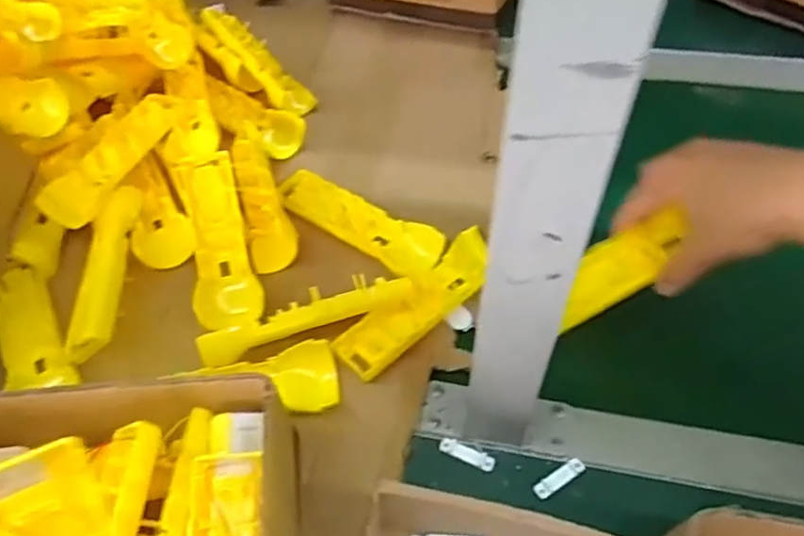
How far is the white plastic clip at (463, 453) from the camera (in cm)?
43.6
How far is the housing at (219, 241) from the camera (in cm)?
52.9
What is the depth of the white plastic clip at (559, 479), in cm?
42.5
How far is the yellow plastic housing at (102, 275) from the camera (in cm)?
51.0
